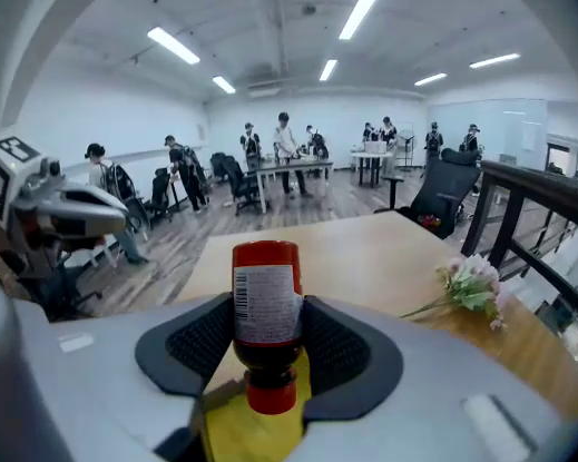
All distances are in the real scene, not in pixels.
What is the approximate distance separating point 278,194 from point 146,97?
402.5 cm

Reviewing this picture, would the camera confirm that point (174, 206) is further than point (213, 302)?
Yes

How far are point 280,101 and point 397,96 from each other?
4227mm

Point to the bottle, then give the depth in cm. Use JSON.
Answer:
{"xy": [268, 311], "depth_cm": 9.0}

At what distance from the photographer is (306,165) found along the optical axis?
248.4cm

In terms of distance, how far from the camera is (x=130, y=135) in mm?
2218

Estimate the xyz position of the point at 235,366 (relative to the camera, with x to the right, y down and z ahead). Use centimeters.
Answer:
(-8.2, 23.0, 23.3)

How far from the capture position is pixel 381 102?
15.262 feet

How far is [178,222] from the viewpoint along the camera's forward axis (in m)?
2.994

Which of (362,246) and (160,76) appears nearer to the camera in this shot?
(362,246)

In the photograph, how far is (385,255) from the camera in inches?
18.17

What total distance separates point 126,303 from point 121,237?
954 millimetres

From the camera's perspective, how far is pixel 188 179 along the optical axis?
10.563ft

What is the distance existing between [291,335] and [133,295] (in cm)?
208.3

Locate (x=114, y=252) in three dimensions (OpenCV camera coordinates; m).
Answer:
(-2.952, 0.437, 1.992)

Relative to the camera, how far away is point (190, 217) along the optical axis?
10.263 feet

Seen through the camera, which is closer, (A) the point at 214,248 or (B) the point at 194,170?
(A) the point at 214,248

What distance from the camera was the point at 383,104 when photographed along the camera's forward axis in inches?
183.34
